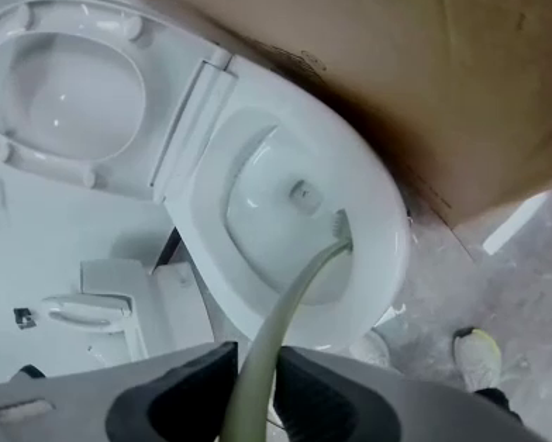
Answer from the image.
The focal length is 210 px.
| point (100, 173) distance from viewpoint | 37cm |
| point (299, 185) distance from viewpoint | 59cm |
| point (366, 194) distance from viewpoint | 21cm |
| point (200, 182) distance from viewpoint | 44cm |
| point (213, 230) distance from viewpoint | 43cm |
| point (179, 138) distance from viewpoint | 41cm |
